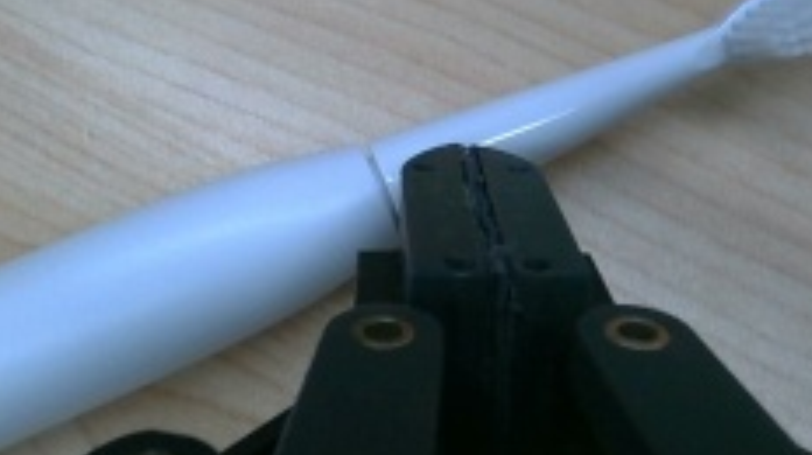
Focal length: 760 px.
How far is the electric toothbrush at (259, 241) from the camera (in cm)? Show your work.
Physical size ≈ 2.1 cm
Endpoints: (231, 177), (291, 312)
Apparent size = √((291 - 231)² + (312 - 177)²) = 148 px
Depth = focal length · physical size / apparent size = 760 · 2.1 / 148 = 10.8 cm
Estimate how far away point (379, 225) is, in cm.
9.6
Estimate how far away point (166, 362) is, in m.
0.114
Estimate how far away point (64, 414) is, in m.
0.114
